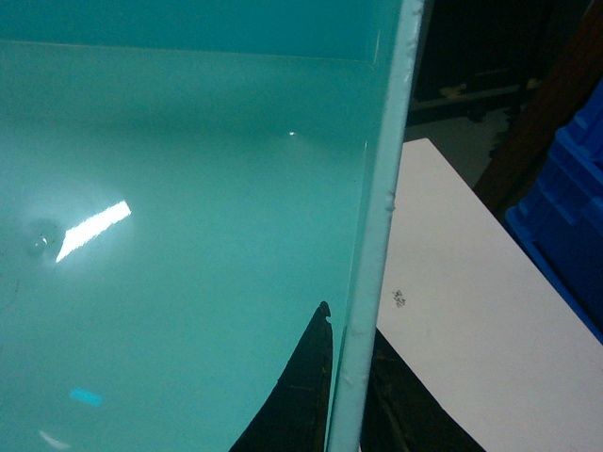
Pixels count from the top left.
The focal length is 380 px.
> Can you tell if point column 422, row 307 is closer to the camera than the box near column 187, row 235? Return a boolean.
false
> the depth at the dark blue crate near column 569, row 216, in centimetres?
48
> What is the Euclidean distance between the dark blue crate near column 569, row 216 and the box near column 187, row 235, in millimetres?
504
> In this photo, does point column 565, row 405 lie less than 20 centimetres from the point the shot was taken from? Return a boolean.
false
